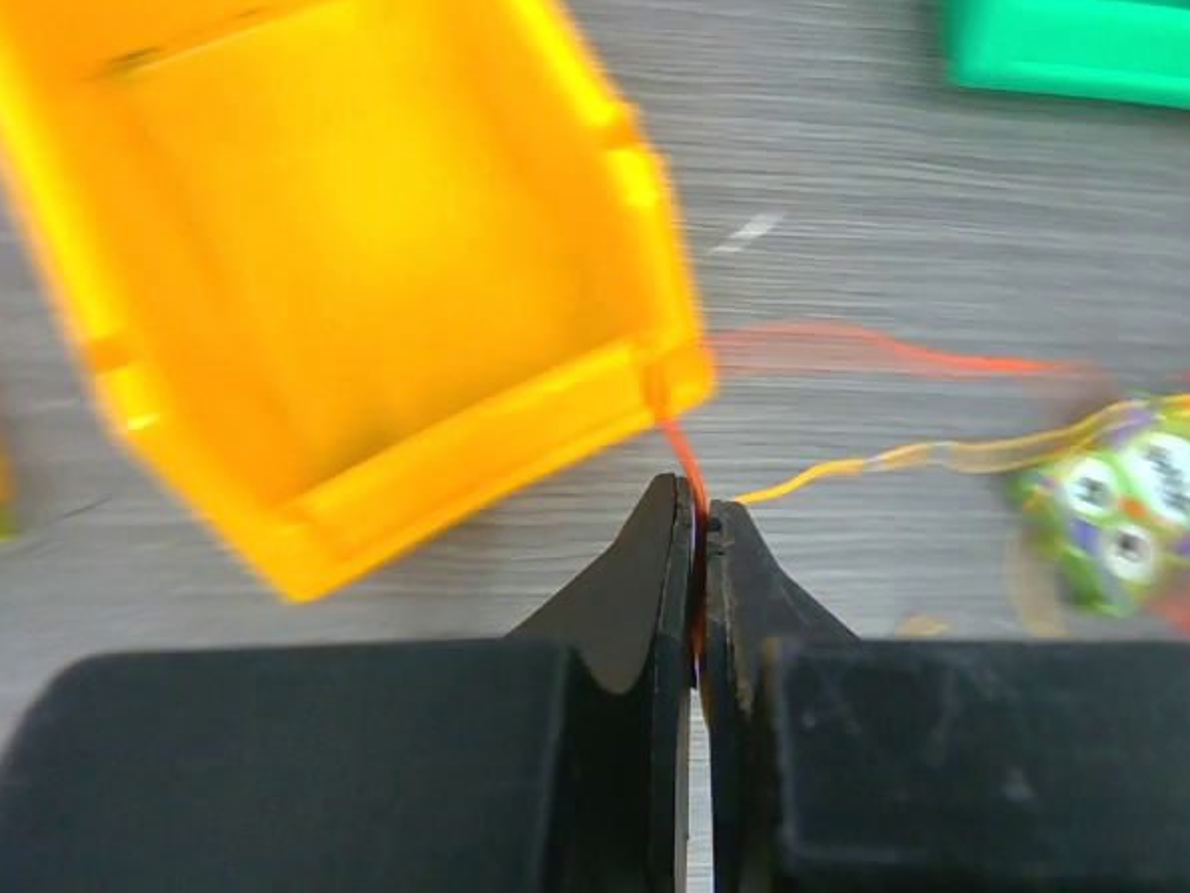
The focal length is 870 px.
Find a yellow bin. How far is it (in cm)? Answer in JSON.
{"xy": [334, 178], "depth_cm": 25.8}
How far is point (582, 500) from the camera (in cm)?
25.5
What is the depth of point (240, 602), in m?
0.23
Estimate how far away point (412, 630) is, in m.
0.24
